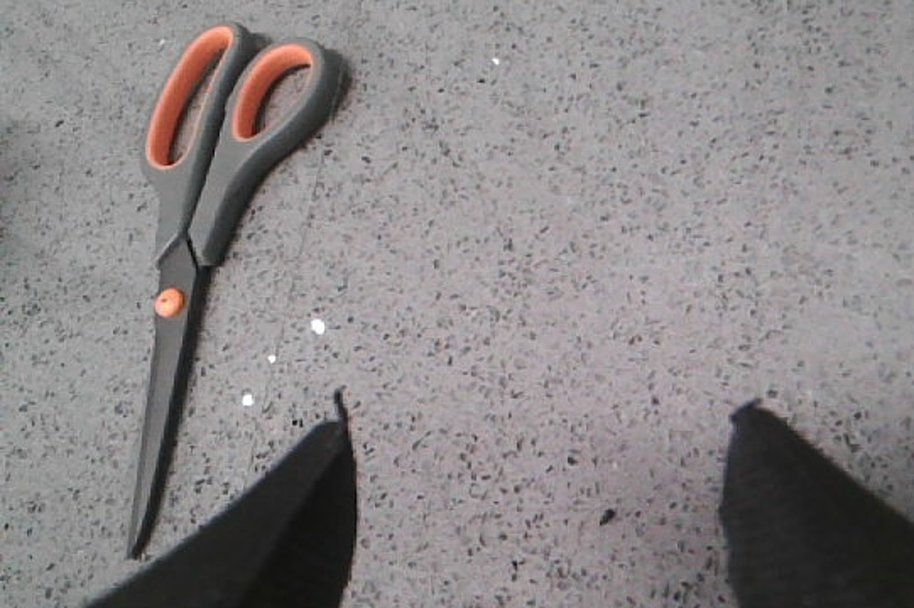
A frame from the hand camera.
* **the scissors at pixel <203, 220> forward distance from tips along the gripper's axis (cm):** 18.5
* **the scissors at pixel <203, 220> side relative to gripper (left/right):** left
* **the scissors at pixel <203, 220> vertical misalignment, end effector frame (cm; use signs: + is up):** -2.3
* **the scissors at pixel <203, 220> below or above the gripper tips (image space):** above
